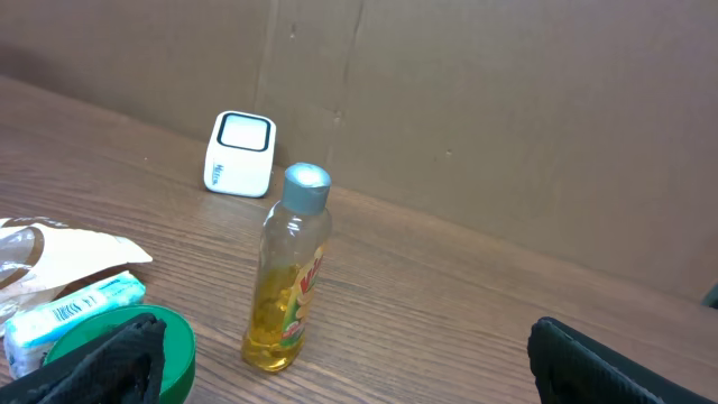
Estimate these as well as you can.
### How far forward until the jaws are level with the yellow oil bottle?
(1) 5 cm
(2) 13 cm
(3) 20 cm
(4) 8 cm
2

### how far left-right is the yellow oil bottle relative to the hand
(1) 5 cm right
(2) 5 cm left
2

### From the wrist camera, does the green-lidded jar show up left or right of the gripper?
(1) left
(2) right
1

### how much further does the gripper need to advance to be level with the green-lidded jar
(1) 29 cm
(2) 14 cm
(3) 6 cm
3

